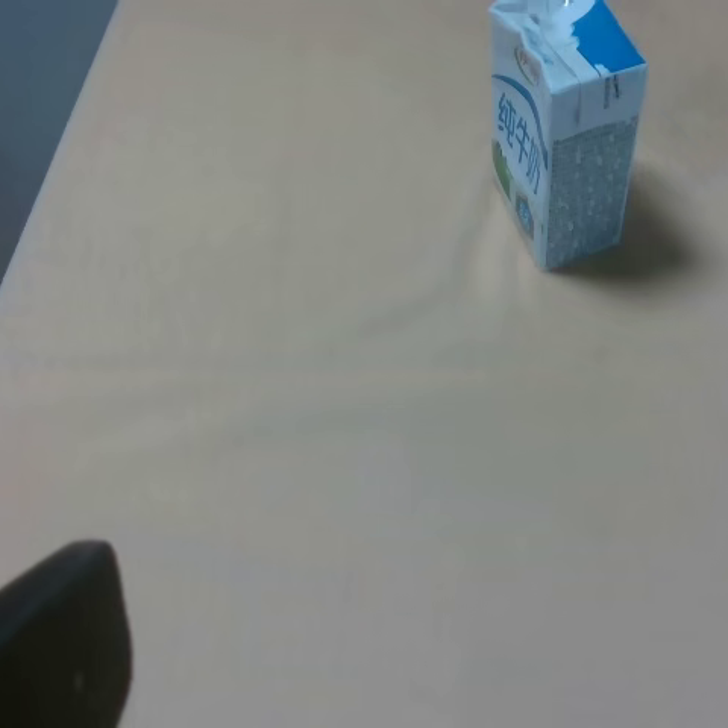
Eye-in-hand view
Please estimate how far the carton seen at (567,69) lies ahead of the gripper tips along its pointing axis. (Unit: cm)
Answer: 26.3 cm
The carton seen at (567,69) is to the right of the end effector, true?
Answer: yep
